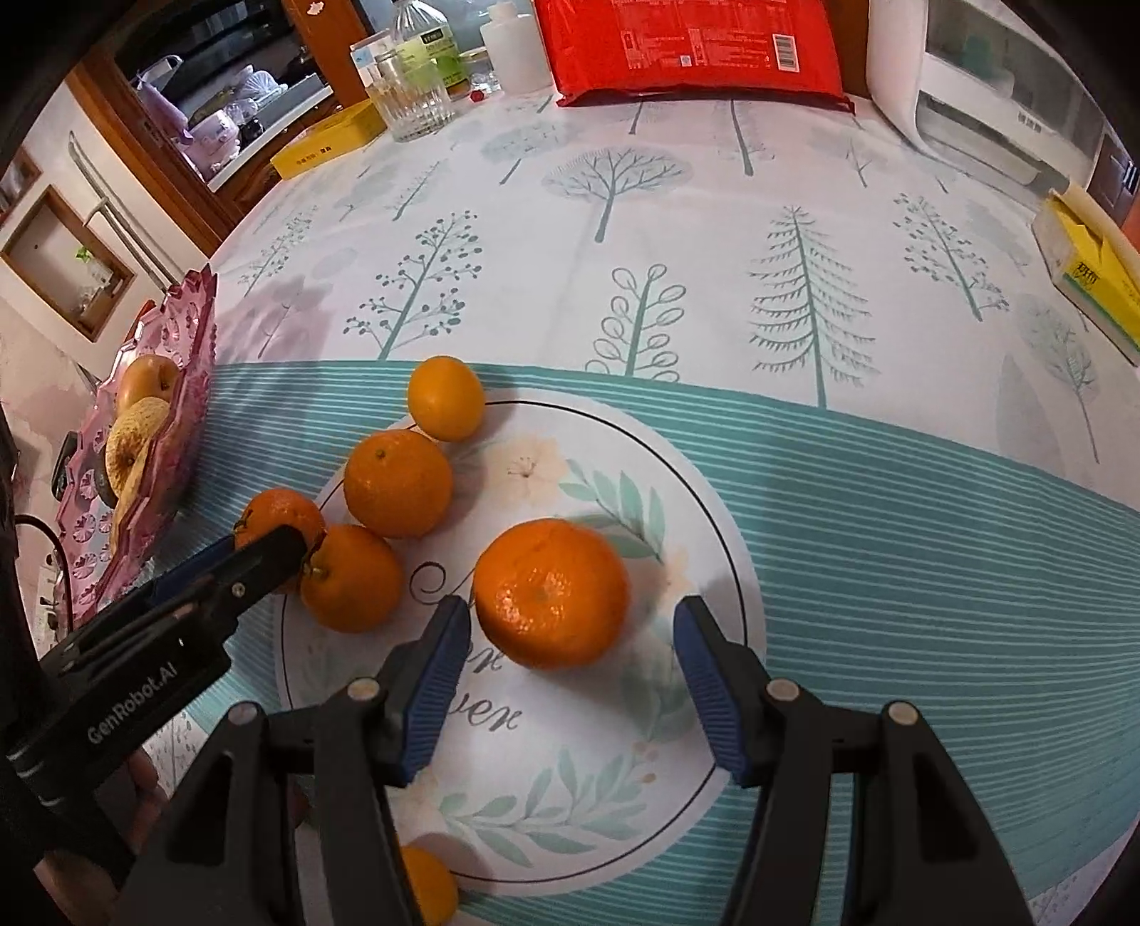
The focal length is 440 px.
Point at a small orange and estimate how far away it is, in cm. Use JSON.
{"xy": [552, 583], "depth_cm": 11.4}
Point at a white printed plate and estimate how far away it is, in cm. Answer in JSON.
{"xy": [556, 783], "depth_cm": 12.3}
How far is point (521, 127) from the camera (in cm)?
29.0
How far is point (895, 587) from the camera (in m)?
0.12
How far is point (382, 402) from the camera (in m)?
0.19
